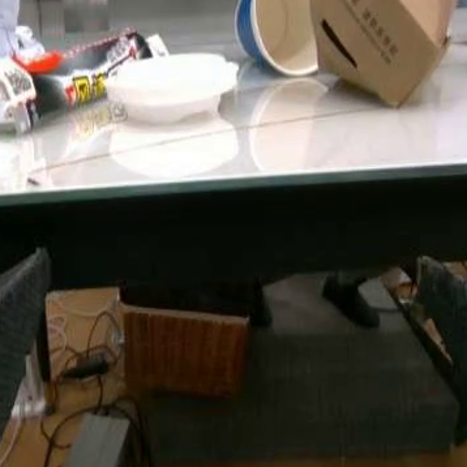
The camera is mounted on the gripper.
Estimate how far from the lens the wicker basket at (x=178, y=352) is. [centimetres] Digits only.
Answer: 105.4
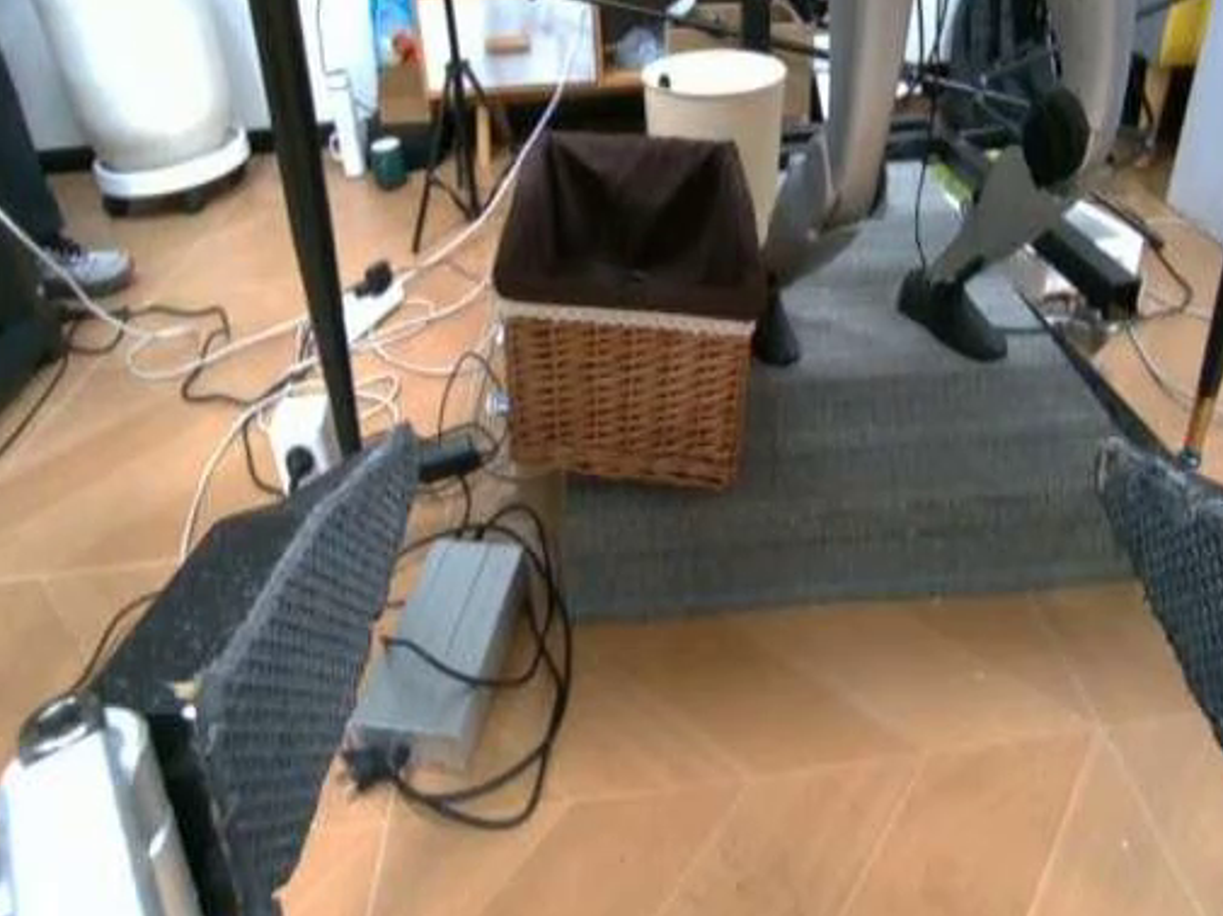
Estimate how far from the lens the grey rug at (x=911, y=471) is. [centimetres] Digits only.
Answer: 105.1
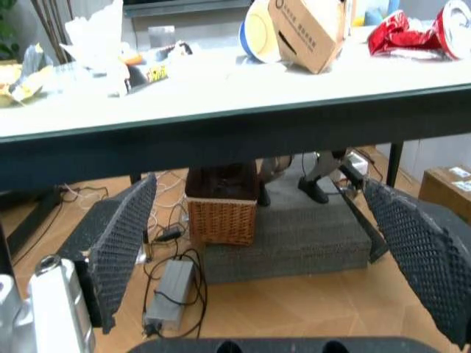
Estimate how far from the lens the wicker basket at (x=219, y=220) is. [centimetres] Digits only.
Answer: 107.6
